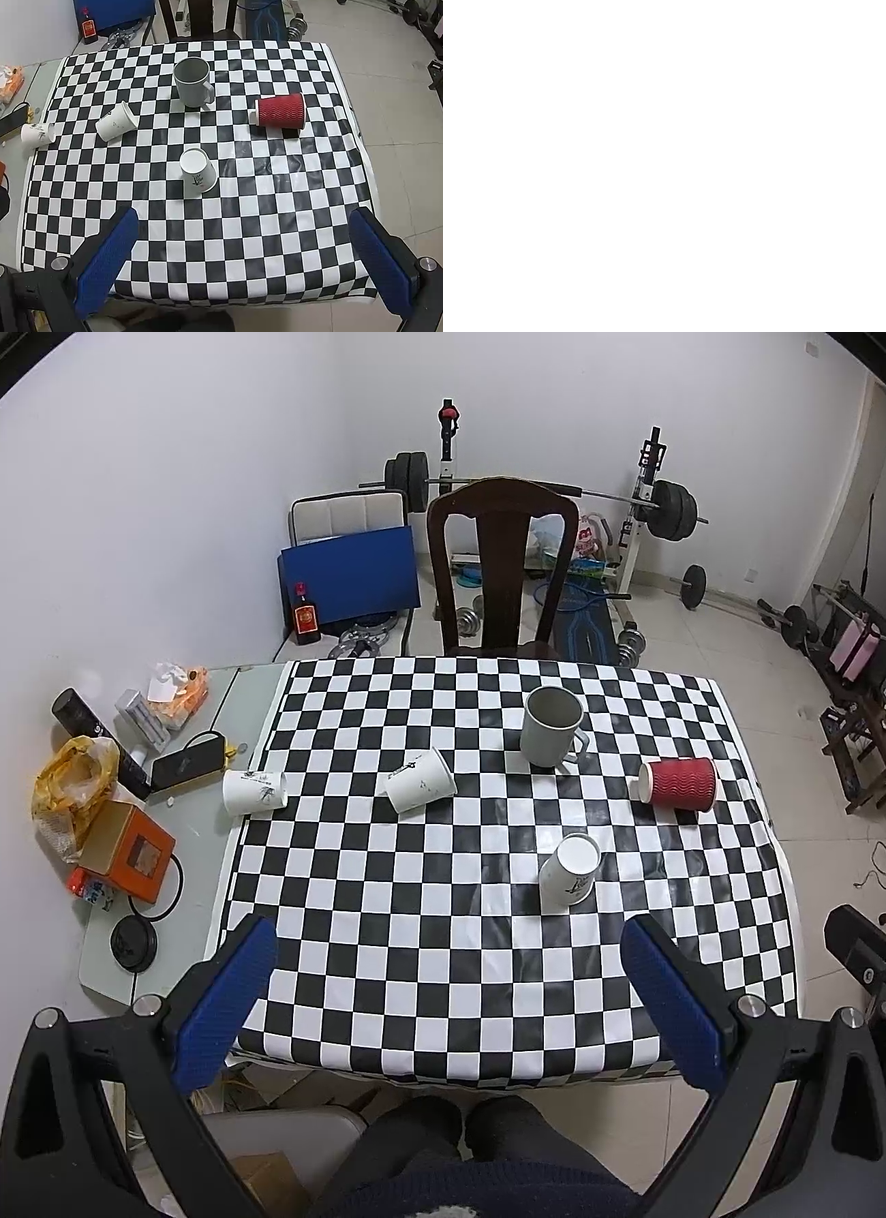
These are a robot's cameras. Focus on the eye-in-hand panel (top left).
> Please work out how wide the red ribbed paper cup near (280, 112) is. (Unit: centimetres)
About 7.3 centimetres.
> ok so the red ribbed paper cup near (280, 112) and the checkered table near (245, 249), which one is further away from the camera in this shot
The red ribbed paper cup.
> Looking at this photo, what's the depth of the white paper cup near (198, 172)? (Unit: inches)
About 17.6 inches.
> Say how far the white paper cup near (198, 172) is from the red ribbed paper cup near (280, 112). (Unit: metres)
About 0.222 metres.
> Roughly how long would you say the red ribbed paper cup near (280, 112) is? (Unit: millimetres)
About 105 millimetres.
